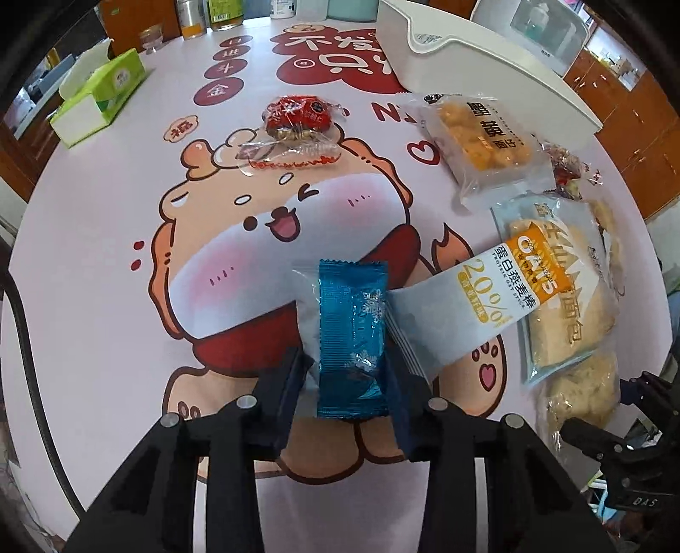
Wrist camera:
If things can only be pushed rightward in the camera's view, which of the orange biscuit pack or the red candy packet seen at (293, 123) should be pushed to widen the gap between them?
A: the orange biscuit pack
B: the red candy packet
A

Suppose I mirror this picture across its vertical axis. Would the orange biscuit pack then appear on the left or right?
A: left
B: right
A

